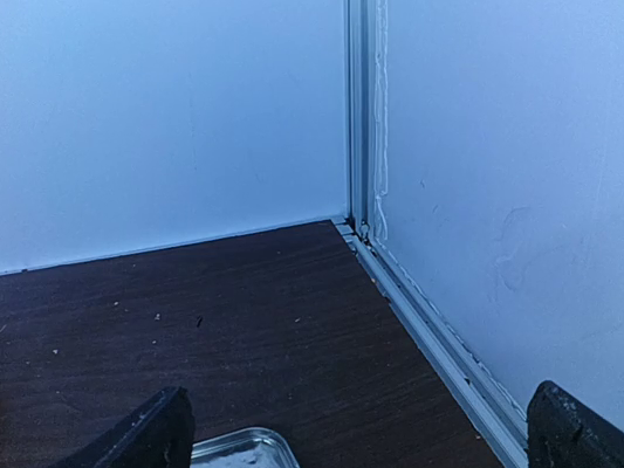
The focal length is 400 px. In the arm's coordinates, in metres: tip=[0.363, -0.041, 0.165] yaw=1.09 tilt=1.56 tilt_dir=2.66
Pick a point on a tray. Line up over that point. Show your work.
Tray: pixel (251, 455)
Where the gripper would land: below the image
Gap right in the image: about -0.074 m
Gap up in the image: about 0.069 m
Image right, in the arm's axes = (cos(yaw), sin(yaw)) = (cos(1.09), sin(1.09)) = (0.462, 0.887)
Image up, in the arm's axes = (-sin(yaw), cos(yaw)) = (-0.887, 0.462)
Move = gap right * image right + gap up * image up = -0.074 * (0.462, 0.887) + 0.069 * (-0.887, 0.462) = (-0.095, -0.034) m
Target = tip + move = (0.363, -0.041) + (-0.095, -0.034) = (0.268, -0.075) m
Distance to move = sqrt((-0.095)^2 + (-0.034)^2) = 0.101 m
Lined up to begin with (within 0.02 m)? 0.101 >= 0.02, so no
